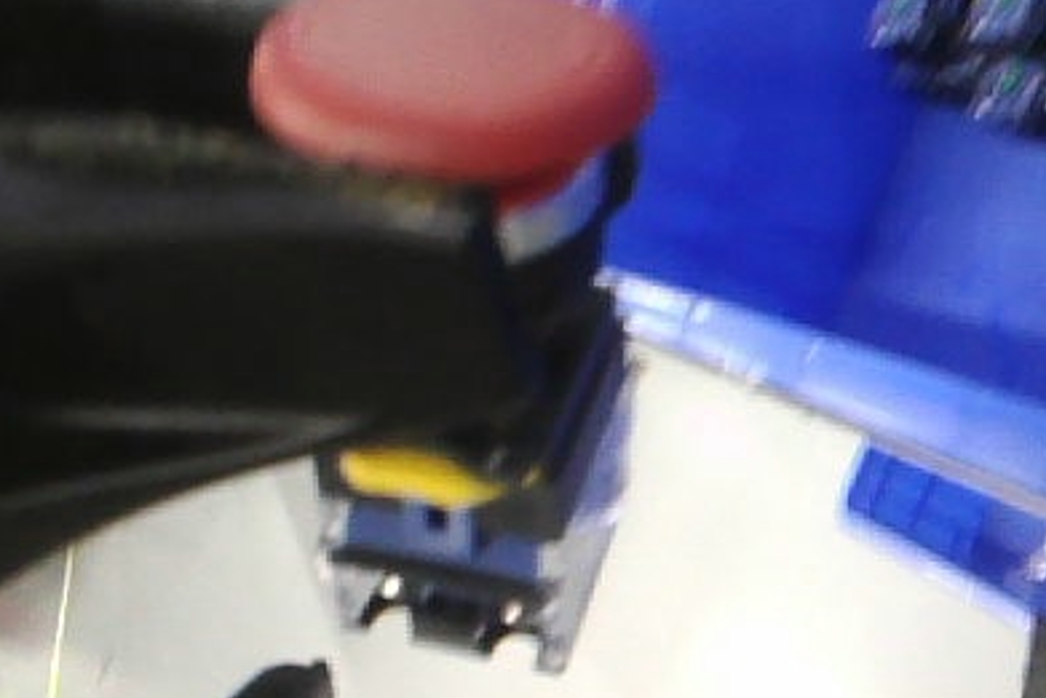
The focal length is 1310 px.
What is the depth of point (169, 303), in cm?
12.4
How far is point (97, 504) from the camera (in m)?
0.138
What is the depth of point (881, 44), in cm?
55.5
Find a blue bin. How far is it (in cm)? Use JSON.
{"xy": [913, 268], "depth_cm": 57.0}
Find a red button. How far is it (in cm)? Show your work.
Location: (466, 73)
Endpoints: (257, 50), (653, 97)
Apparent size = √((653 - 257)² + (97 - 50)²) = 399 px
Physical size ≈ 3.9 cm
Depth = focal length × physical size / apparent size = 1310 × 3.9 / 399 = 12.8 cm
